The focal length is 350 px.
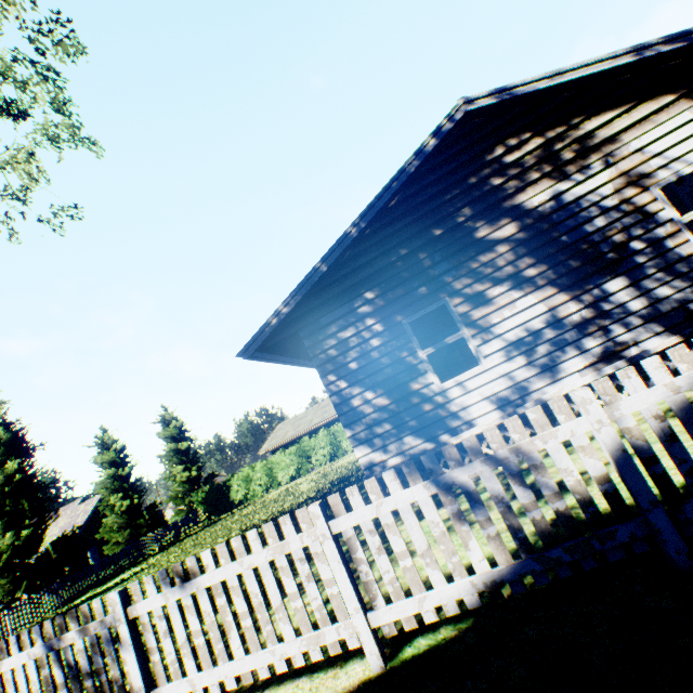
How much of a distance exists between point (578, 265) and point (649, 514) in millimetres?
5208

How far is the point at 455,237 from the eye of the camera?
7.06 metres

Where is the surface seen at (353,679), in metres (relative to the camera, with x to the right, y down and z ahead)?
(0.06, 2.83, 2.95)

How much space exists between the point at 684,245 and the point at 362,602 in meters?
7.62

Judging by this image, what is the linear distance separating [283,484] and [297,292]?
26.2 m

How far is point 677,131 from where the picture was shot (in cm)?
624

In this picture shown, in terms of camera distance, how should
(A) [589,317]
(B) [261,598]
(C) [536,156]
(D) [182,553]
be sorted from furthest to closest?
(D) [182,553], (C) [536,156], (A) [589,317], (B) [261,598]

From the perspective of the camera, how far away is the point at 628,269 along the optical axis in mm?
6211

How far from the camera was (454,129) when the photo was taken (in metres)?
7.20

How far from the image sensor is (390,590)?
3.01 meters

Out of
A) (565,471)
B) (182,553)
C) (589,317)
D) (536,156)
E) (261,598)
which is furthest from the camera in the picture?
(182,553)

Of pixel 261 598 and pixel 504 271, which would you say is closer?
pixel 261 598

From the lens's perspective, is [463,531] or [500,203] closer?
[463,531]

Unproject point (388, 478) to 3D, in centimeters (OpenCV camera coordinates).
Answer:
(37, 118, 311)

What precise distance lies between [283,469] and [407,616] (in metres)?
28.9

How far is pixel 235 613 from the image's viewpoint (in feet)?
18.8

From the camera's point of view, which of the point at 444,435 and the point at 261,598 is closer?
the point at 261,598

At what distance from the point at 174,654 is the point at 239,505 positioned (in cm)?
3264

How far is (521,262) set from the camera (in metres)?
6.68

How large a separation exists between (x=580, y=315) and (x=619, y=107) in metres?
4.04

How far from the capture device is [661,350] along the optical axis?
237 inches

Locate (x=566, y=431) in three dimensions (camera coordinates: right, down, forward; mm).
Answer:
(1745, 673, 2744)

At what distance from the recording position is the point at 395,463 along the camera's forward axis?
679cm
